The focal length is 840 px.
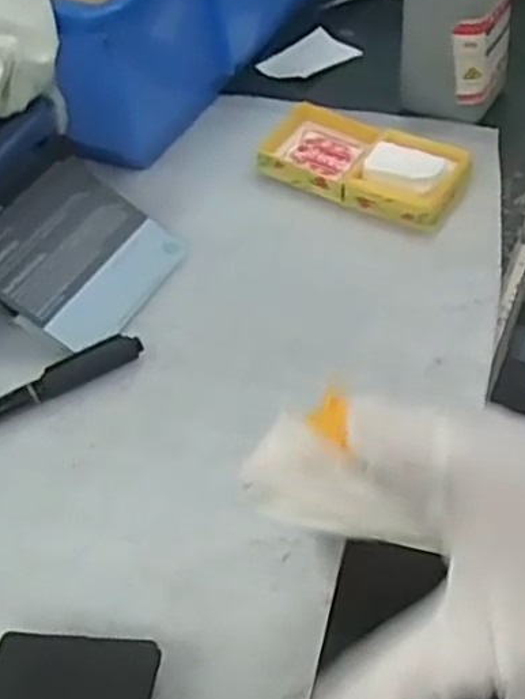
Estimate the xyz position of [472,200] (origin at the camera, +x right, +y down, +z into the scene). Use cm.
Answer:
(11.5, -8.0, 44.7)

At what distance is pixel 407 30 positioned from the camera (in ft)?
1.587

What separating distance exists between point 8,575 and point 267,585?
0.099m

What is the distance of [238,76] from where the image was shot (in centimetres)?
54.2

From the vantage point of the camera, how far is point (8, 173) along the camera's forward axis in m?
0.410

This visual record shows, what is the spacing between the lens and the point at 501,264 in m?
0.420

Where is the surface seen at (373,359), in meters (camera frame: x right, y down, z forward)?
(0.052, 0.005, 0.378)

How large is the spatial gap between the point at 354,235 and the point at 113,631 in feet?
0.754

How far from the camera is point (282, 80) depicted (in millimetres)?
547

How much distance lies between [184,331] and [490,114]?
0.240 metres

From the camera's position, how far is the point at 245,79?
54.7 centimetres

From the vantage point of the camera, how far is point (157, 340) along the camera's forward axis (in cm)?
40.6

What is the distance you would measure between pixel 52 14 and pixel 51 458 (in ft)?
0.686

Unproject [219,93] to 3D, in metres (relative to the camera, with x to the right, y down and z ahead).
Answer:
(-0.023, -0.157, 0.535)

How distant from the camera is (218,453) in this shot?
1.165ft

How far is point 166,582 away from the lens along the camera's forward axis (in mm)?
322
